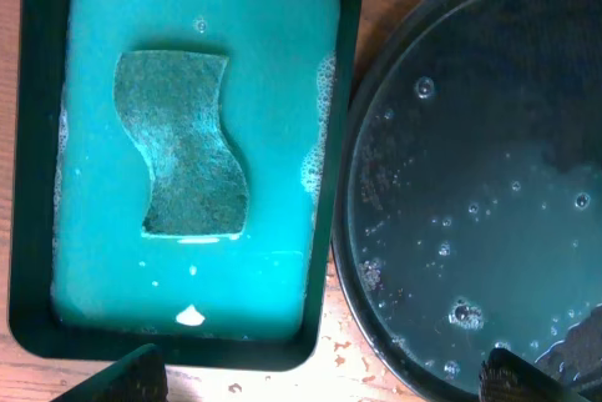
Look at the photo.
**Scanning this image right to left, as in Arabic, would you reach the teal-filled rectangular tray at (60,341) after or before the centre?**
after

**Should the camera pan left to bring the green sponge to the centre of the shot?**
yes

